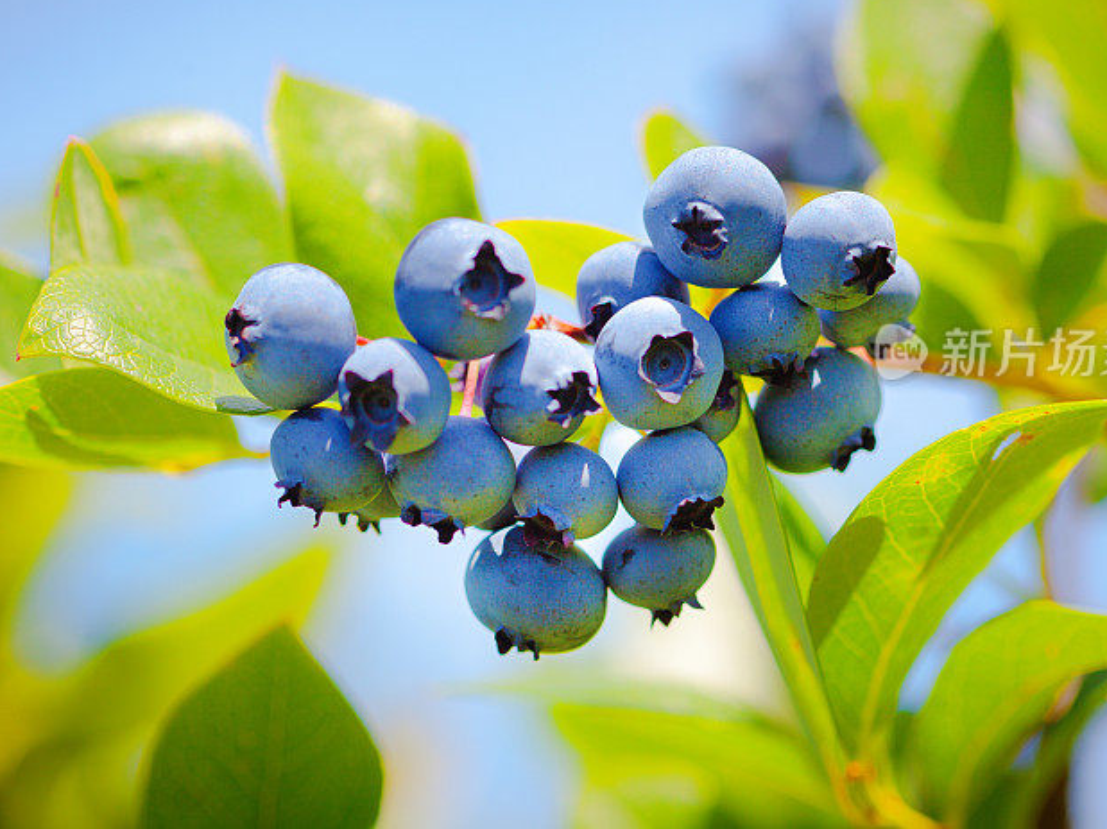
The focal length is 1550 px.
### How long is the cluster of blueberry seen at (565, 384)? [meters] Digits only.
0.069

### Give the depth of the cluster of blueberry seen at (565, 384) relative to the camera. [meters] Digits only.
0.159

### Measured side to side, is the blueberry seen at (291, 335) larger than 0.033 meters?
nope

### Estimate the distance that separates the blueberry seen at (291, 335) and the cluster of blueberry seen at (565, 384). [meters] Digits only.
0.028

